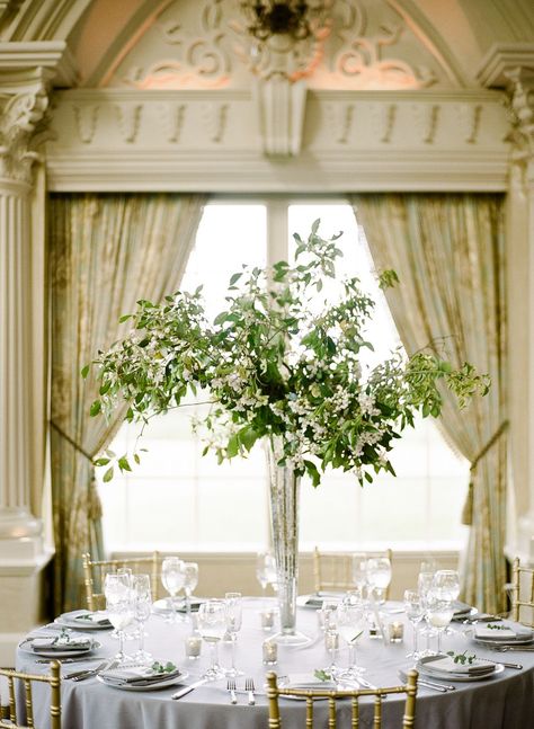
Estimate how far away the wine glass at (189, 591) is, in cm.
373.2
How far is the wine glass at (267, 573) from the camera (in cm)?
380.7
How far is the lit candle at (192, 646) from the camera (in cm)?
323.6
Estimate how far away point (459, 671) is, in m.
2.971
